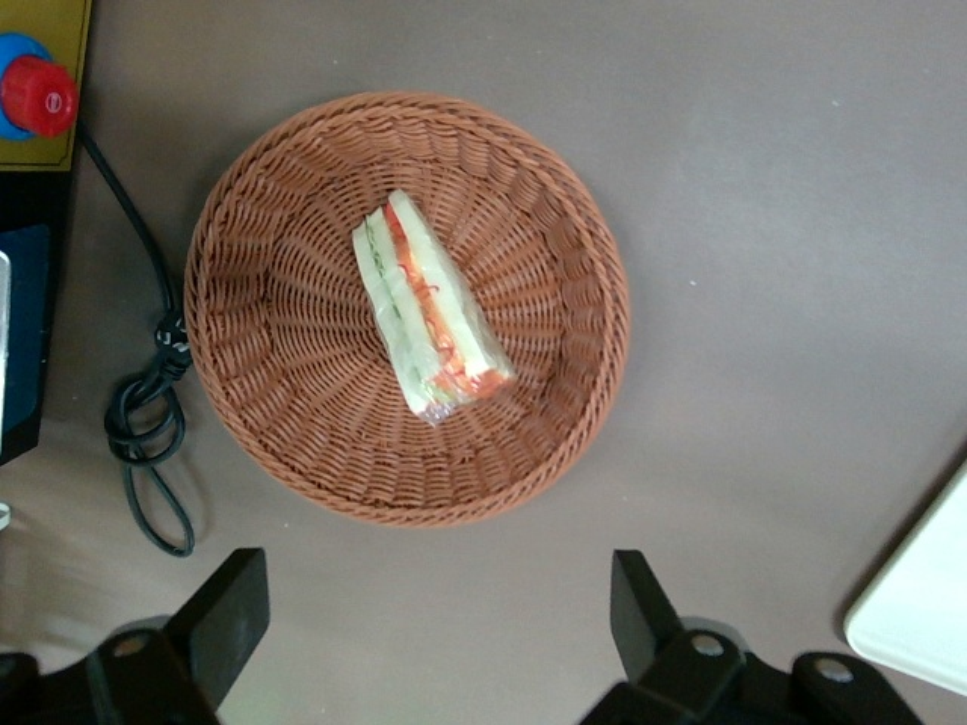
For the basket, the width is 288 mm.
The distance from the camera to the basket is 379 mm.
